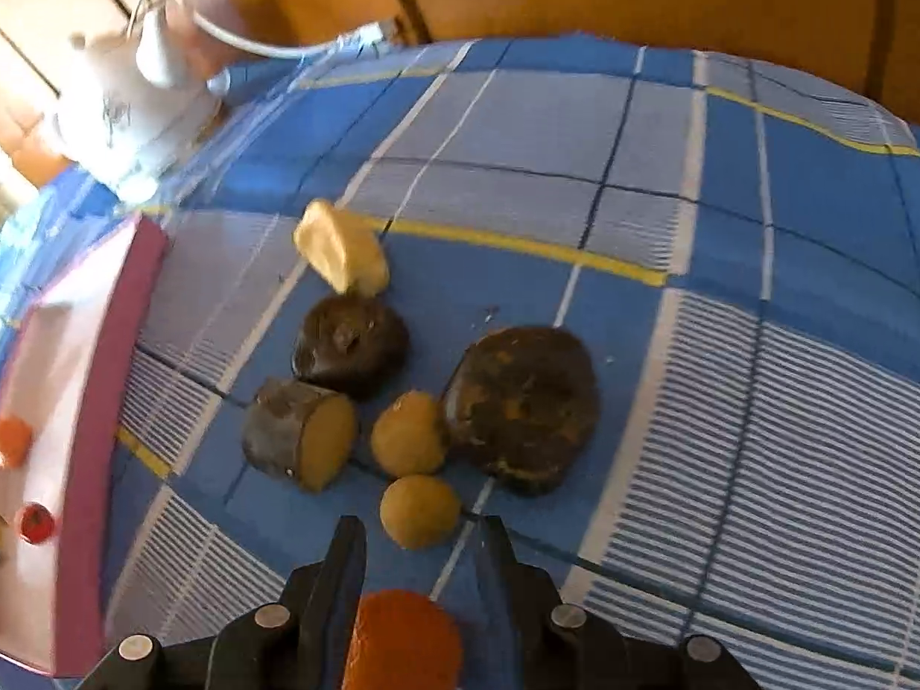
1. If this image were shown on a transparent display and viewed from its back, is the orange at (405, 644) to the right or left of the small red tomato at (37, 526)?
left
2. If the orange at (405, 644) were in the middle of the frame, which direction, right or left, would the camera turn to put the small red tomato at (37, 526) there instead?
left
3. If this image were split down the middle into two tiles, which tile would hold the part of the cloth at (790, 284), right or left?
right
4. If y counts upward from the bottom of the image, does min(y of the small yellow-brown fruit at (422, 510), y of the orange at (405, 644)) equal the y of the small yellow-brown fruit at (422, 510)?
no
